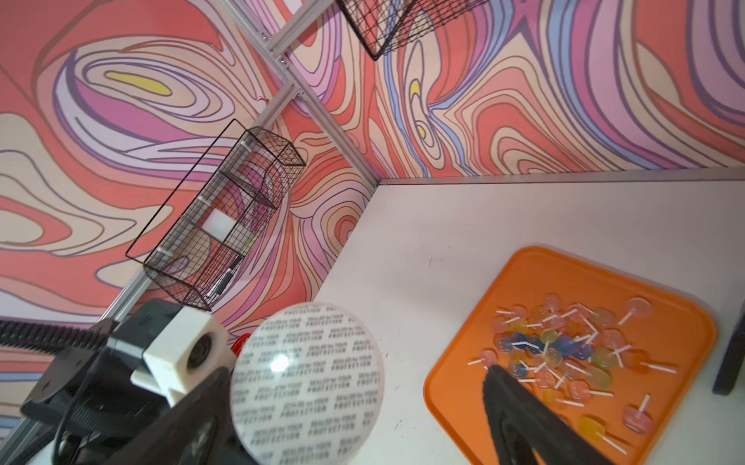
Q1. gripper has to go left to reach the orange tray seen at (x=555, y=272)?
[1] Yes [2] No
A1. [2]

Q2. Suppose you drive the end effector forward by 0.38 m. Would you still come up short of the orange tray seen at (x=555, y=272)?
[1] No [2] Yes
A2. [1]

